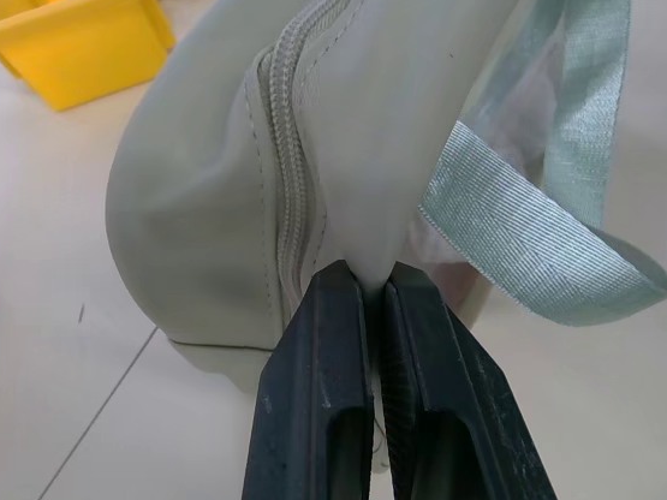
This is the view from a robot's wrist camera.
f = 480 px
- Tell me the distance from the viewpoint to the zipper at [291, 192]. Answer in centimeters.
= 9.6
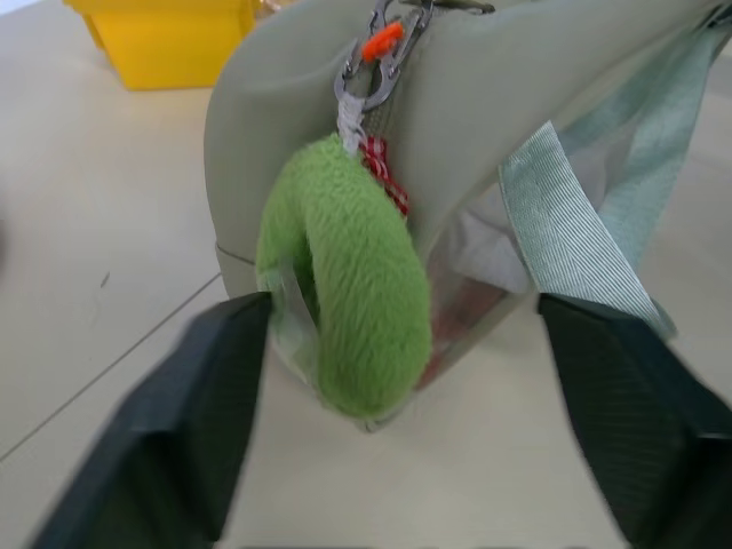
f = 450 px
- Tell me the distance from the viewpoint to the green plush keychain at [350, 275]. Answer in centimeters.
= 8.5
